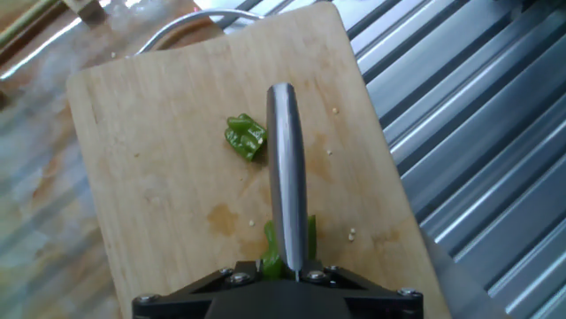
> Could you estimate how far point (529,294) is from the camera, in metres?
About 0.328 m from the camera.
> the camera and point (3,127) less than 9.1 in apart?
No.
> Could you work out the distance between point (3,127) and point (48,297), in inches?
Best guess: 5.7 in.
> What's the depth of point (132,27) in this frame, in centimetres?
35.6 cm.
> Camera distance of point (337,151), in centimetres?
The camera is 32.3 cm from point (337,151).
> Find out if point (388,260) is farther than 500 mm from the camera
No.
